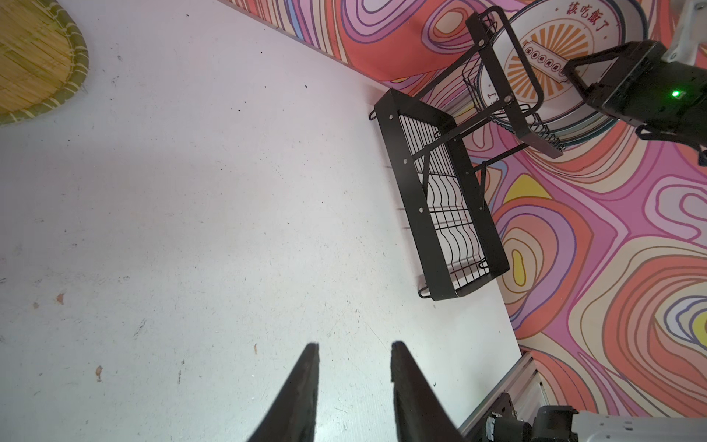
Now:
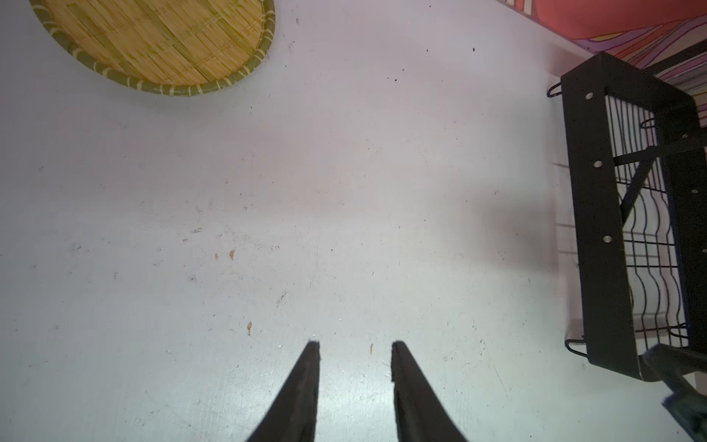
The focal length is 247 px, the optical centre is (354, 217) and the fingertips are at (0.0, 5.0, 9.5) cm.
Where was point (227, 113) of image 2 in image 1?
[33, 147]
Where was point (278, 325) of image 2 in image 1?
[139, 358]
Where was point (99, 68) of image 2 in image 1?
out of view
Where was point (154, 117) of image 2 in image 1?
out of view
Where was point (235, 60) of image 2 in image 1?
[36, 92]
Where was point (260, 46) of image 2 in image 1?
[72, 79]
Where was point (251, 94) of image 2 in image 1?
[66, 127]
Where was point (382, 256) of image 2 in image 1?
[252, 261]
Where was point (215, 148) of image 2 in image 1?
[19, 186]
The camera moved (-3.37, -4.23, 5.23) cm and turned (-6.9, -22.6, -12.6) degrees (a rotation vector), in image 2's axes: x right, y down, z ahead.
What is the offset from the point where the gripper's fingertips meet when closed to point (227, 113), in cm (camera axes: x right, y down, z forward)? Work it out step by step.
Match in image 1: (33, 147)
Lens distortion: small, but non-square pixels can throw off triangulation
Depth by eye ~ 23.7 cm
Right of the camera ~ -12.2 cm
Down from the camera ~ -9.3 cm
Offset = (right, down, depth) - fingertips = (-12.2, -9.3, 23.7) - (0.0, 5.0, 9.5) = (-12.2, -14.3, 14.2) cm
Would the fingertips close on that exact spot? no
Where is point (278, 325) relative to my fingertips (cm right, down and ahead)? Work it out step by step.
Match in image 1: (139, 358)
Lens distortion: small
Corrected for the turn = (139, 358) rotated by (6.9, 22.6, 12.6) degrees = (261, 268)
Disparity in y = 268 - 325 = -57 px
Pixels from centre = 268 - 217 = 51 px
Depth = (focal length * move down - pixels from centre * move ahead) / disparity = (247 * (-4.23) - 51 * 5.23) / (-57) = (-1044.81 - 266.73) / (-57) = -1311.54 / (-57) = 23.0 cm
Right of the camera ~ -7.1 cm
Down from the camera ~ 9.4 cm
Offset = (right, down, depth) - fingertips = (-7.1, 9.4, 23.0) - (0.0, 5.0, 9.5) = (-7.1, 4.4, 13.5) cm
Would the fingertips close on that exact spot? no
